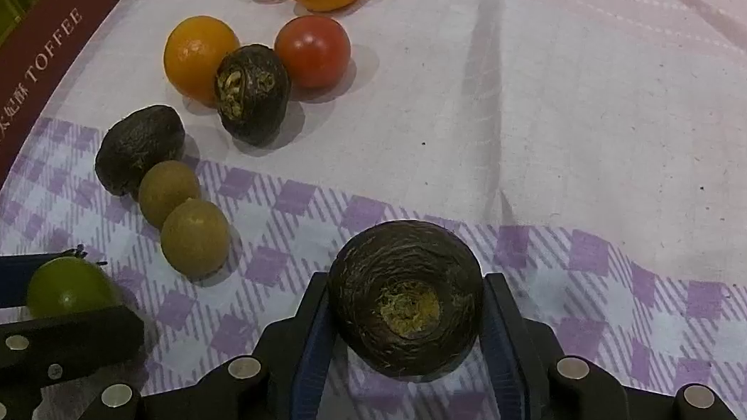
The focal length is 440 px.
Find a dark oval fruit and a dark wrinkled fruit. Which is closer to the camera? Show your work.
Dark oval fruit: pixel (405, 282), depth ≈ 10.3 cm
Dark wrinkled fruit: pixel (252, 80), depth ≈ 14.3 cm
Depths: 10.3 < 14.3
Answer: dark oval fruit
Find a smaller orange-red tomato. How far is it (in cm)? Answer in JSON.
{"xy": [311, 45], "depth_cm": 15.6}
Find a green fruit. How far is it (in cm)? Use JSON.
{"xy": [67, 285], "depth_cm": 10.0}
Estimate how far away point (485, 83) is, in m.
0.167
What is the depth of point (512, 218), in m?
0.133
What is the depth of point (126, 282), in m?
0.135
